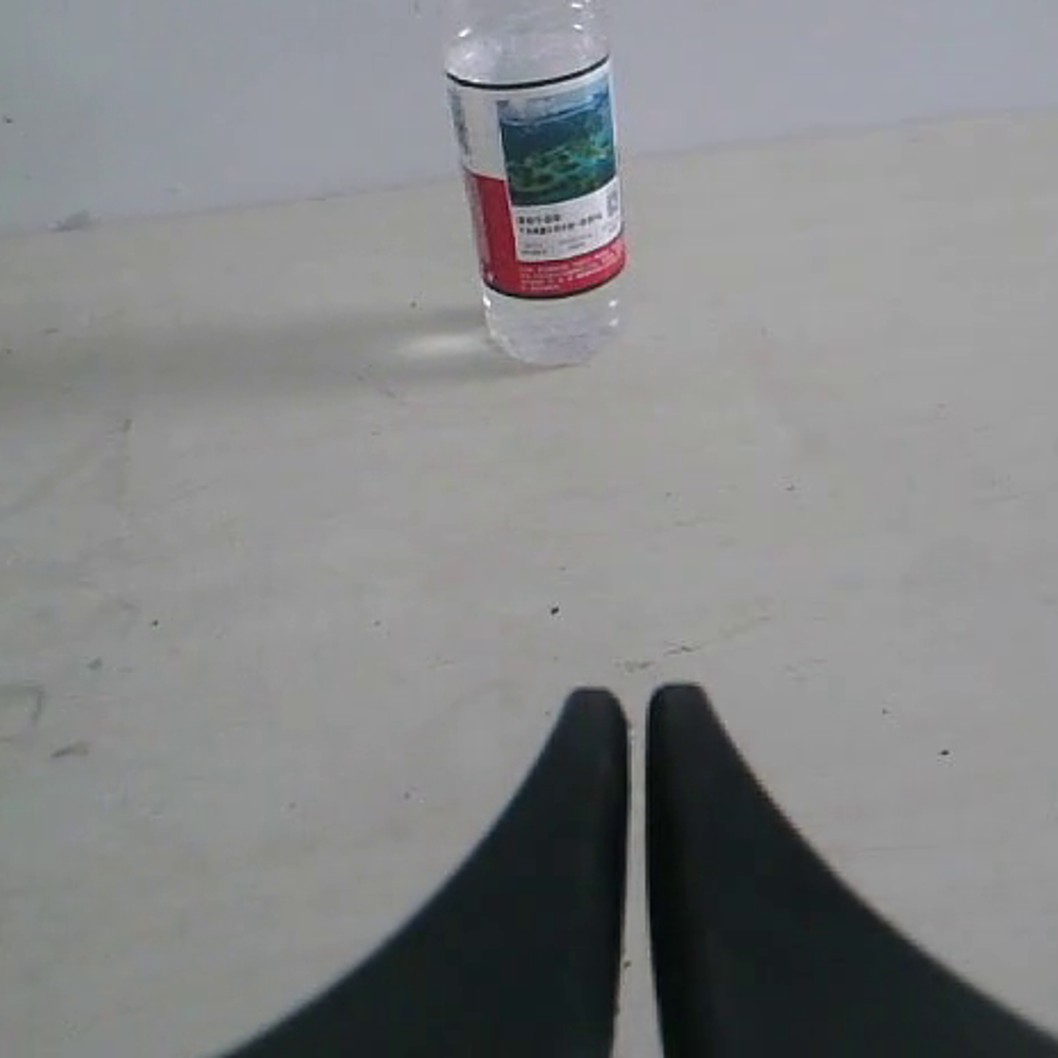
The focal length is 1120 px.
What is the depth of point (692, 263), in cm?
55.6
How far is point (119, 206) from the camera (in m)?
0.637
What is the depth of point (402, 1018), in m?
0.062
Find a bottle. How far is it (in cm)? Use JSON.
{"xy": [532, 94], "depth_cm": 41.3}
